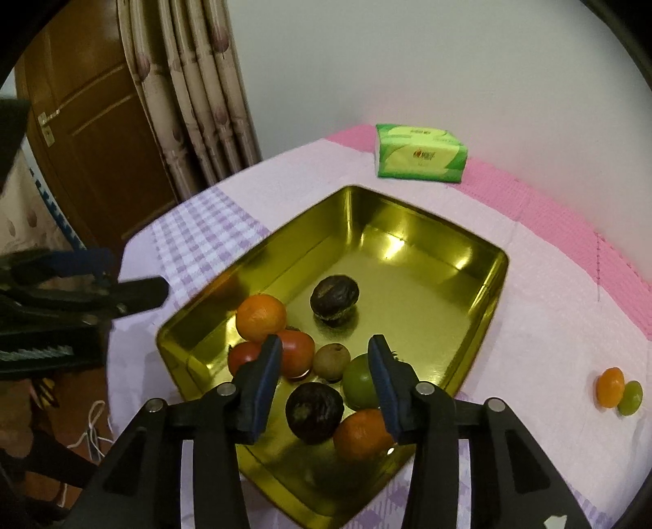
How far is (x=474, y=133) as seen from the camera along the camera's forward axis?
351 mm

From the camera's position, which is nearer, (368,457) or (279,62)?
(368,457)

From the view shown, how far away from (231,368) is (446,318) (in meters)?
0.170

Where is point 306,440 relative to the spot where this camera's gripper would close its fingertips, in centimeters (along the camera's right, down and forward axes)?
(-1.3, 6.5, 0.1)

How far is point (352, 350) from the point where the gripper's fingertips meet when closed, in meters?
0.060

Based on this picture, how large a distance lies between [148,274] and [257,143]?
974mm

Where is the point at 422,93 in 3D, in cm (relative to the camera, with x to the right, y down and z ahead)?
(19.1, -35.9, 37.3)

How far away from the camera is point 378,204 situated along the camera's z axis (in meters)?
0.240

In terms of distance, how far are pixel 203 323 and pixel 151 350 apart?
76 mm

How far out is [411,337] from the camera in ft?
0.599

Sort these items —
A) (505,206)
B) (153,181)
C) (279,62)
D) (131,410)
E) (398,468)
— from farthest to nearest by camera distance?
(153,181) > (279,62) > (505,206) > (131,410) > (398,468)

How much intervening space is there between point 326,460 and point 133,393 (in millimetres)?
180

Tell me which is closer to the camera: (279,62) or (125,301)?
(125,301)

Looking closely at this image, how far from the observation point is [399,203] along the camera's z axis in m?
0.224

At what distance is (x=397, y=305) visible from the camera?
0.203 m

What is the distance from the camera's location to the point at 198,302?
0.174m

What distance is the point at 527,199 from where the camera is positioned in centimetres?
29.4

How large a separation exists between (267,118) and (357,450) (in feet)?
3.452

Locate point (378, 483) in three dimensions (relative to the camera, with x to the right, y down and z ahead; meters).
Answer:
(0.033, 0.131, 0.115)

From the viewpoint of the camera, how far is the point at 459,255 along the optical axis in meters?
0.207

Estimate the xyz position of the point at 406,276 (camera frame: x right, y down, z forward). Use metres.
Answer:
(0.073, 0.002, 0.221)

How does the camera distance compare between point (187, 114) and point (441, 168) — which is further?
point (187, 114)

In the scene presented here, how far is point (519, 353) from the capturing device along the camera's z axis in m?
0.157

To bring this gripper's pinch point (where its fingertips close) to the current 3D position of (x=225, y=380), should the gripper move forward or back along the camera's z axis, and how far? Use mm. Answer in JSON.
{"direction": "forward", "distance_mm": 44}

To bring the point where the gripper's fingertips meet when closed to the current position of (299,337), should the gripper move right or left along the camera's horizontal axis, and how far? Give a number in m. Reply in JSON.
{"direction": "left", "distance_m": 0.019}

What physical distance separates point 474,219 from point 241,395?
0.311 meters

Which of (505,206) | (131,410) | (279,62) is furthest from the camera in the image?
(279,62)
